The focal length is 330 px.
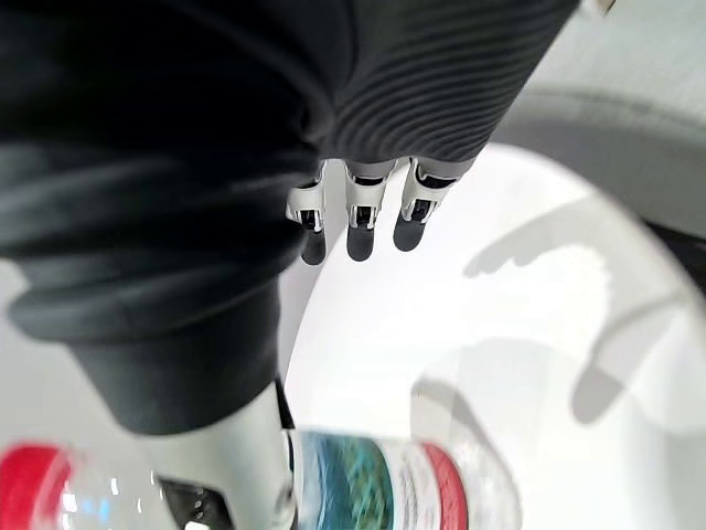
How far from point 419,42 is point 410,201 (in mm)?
92

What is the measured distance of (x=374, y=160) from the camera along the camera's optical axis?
8.4cm

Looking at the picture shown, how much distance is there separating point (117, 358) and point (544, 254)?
23.9cm

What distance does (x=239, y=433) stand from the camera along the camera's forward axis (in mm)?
70

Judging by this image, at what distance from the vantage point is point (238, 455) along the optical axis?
2.87 inches

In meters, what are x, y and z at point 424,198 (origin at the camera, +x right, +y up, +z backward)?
(0.033, 0.033, -0.135)

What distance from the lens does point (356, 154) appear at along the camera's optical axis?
0.079 m

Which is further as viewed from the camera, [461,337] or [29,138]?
[461,337]

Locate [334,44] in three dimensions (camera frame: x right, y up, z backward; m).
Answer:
(-0.001, 0.032, -0.045)

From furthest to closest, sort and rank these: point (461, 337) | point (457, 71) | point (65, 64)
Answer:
point (461, 337), point (457, 71), point (65, 64)

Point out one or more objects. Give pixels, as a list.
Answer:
- bottle (375, 480)

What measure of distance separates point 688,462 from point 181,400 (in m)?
0.204

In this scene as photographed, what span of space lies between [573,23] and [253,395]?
18.92 inches

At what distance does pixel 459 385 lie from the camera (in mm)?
236

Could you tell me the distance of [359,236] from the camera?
16.0 cm

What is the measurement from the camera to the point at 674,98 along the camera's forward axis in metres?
0.222

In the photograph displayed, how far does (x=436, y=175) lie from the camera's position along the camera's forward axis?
0.112 meters
